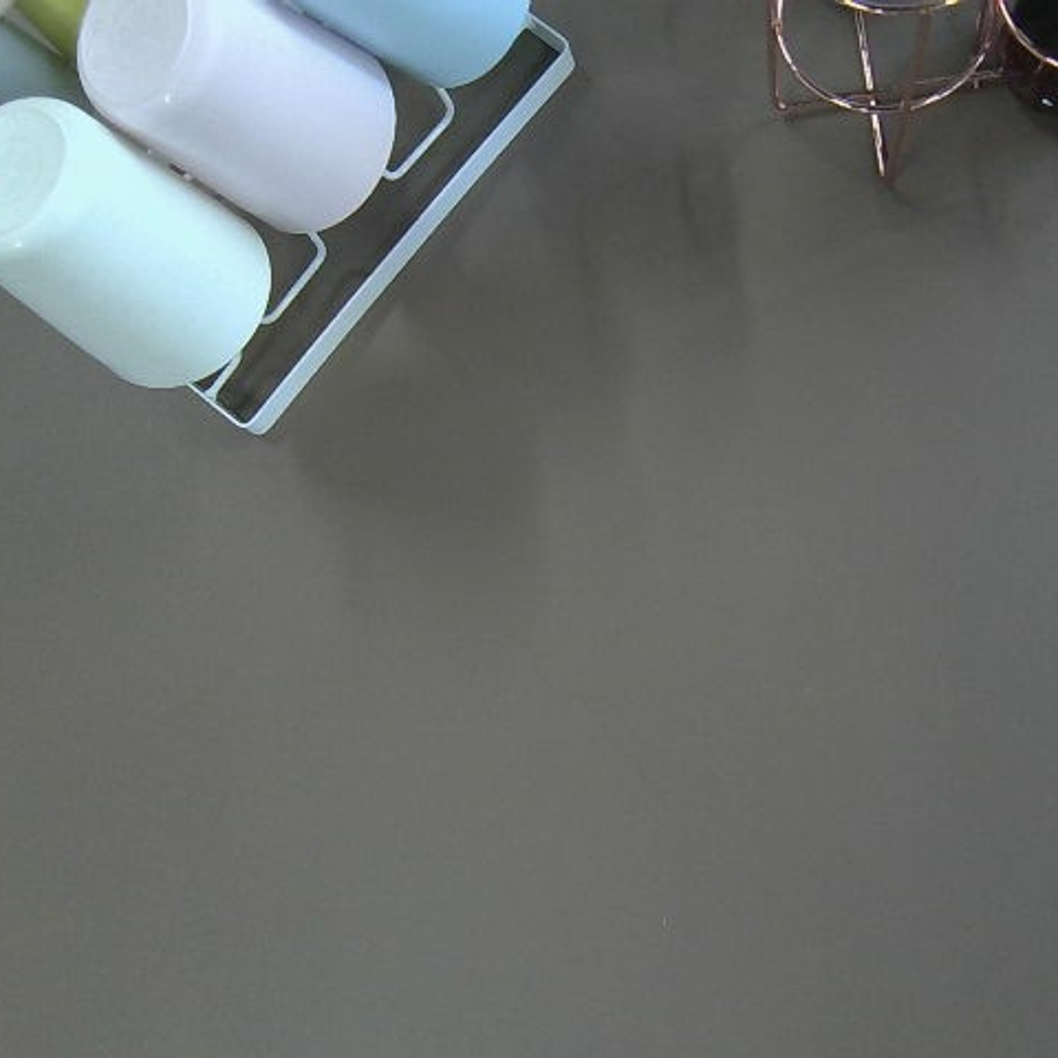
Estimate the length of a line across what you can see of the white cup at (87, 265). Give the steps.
Actual size ≈ 6.5 cm
Edges: (49, 323), (156, 164)
Size in the image = √((156 − 49)² + (323 − 164)²) = 192 px
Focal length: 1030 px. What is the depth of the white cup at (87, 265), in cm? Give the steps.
Depth = focal length × actual size / size in the image = 1030 × 6.5 / 192 = 34.9 cm
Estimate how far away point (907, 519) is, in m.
0.43
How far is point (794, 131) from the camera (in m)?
0.46
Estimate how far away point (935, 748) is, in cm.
41.1
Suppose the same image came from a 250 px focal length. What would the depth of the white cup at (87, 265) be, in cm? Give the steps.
Depth = focal length × actual size / size in the image = 250 × 6.5 / 192 = 8.5 cm
